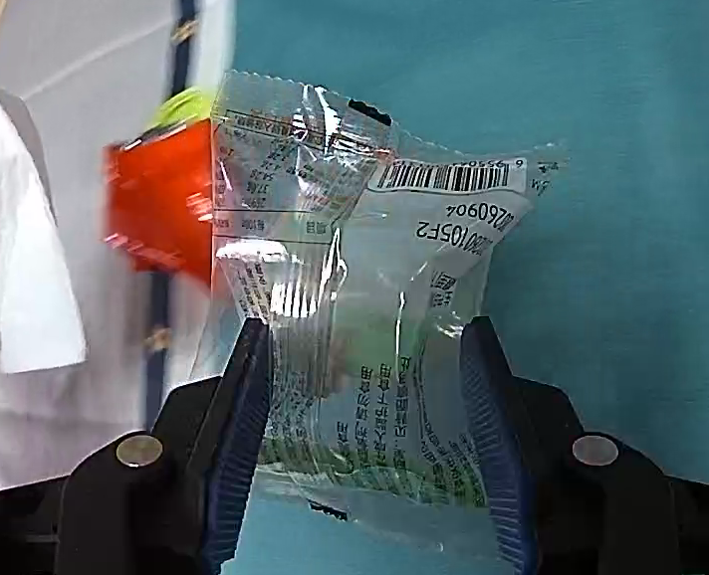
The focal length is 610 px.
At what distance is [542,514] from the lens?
71mm

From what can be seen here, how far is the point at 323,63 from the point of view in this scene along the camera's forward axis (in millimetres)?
266

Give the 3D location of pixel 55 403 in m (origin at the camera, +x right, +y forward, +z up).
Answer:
(-0.171, 0.321, -0.072)

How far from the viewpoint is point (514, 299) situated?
0.652 ft

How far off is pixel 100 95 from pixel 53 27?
0.469 ft

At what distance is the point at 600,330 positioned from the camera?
180 millimetres

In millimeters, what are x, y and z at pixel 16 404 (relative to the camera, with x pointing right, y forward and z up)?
(-212, 342, -81)

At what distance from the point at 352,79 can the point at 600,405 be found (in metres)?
0.169

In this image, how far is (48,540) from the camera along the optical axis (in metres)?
0.068

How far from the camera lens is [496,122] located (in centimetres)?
21.4

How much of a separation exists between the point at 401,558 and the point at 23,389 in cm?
26.2

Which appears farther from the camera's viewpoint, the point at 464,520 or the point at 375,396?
the point at 464,520

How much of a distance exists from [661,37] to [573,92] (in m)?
0.038

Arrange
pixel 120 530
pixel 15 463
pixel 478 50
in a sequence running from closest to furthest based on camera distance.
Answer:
pixel 120 530 → pixel 478 50 → pixel 15 463

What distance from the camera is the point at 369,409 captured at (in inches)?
4.32

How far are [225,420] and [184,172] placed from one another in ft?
0.558

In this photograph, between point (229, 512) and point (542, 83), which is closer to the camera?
point (229, 512)

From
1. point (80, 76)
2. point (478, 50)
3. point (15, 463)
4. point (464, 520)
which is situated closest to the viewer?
point (464, 520)

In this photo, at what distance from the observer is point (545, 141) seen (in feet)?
0.659

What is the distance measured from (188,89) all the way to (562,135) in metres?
0.210

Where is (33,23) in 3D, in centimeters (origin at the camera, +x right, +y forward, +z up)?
(-29.6, 46.4, 22.8)

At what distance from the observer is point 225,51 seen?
306 millimetres

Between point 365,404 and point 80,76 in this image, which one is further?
point 80,76
